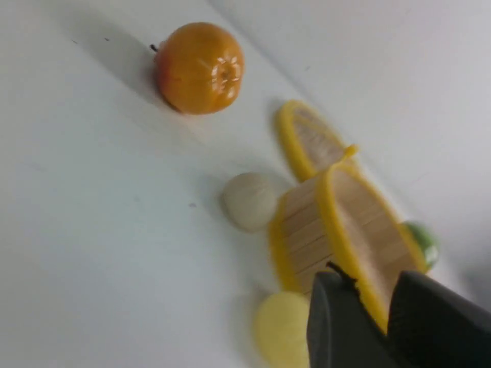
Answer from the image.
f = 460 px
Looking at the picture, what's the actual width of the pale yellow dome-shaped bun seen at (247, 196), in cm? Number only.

4.3

